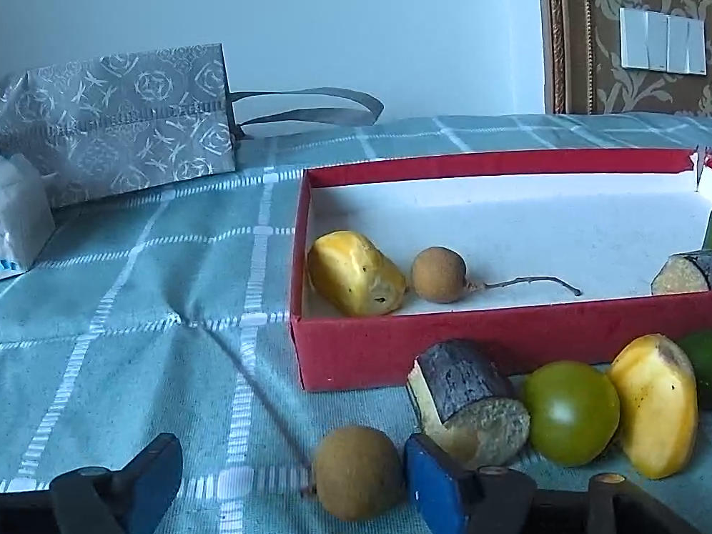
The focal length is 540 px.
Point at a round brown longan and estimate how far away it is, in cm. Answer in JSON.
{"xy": [359, 473], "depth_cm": 14.6}
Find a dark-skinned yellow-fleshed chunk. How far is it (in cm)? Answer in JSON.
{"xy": [468, 402], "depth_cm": 14.9}
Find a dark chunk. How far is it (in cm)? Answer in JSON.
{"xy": [697, 273], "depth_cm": 18.2}
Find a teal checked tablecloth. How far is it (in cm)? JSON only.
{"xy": [157, 339], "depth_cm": 25.4}
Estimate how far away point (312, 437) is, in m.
0.190
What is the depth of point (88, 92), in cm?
41.5
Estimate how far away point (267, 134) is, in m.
0.579
